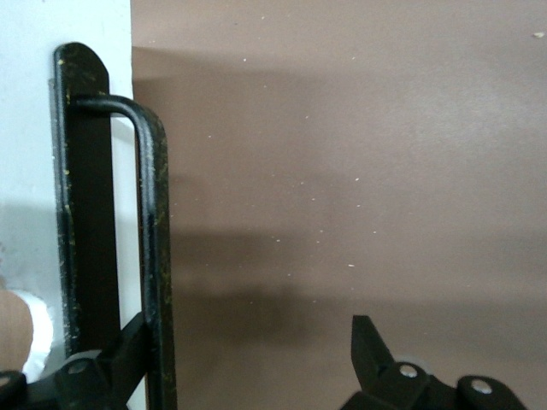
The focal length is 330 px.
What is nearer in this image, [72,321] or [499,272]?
[72,321]

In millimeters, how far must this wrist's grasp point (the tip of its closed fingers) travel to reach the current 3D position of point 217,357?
161

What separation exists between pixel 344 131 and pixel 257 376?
22.6cm

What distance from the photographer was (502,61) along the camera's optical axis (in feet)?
0.81

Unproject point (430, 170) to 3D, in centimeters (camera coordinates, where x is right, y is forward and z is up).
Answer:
(12.2, 26.0, 3.0)

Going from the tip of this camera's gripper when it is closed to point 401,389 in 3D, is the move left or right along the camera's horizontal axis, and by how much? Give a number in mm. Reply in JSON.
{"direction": "right", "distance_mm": 47}

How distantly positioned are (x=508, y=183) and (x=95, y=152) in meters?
0.28

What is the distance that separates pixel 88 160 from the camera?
0.15 meters

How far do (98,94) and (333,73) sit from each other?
0.597ft

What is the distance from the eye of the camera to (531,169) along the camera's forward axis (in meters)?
0.25

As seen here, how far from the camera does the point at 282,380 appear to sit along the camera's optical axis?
0.29 meters

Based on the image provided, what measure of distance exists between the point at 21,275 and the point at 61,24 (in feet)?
0.36

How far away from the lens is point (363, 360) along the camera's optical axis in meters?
0.13

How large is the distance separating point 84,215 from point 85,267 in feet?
0.08

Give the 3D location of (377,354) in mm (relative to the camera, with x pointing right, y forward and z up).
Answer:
(36, 117, -52)

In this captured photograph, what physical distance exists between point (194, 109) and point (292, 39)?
3.99 inches

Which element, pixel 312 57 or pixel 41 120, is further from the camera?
pixel 312 57

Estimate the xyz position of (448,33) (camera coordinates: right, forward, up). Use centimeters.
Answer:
(13.2, 25.2, 13.4)

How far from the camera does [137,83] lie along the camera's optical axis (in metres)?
0.29

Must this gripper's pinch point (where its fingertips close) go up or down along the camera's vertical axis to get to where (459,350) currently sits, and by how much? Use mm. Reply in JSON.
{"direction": "down", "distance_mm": 53}

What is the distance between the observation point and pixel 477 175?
25.5cm

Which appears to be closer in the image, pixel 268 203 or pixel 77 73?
pixel 77 73

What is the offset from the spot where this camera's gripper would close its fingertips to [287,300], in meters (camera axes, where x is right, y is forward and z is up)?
(0.020, 0.122, -0.017)

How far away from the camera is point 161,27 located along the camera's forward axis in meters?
0.29

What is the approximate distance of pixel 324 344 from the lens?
0.932ft
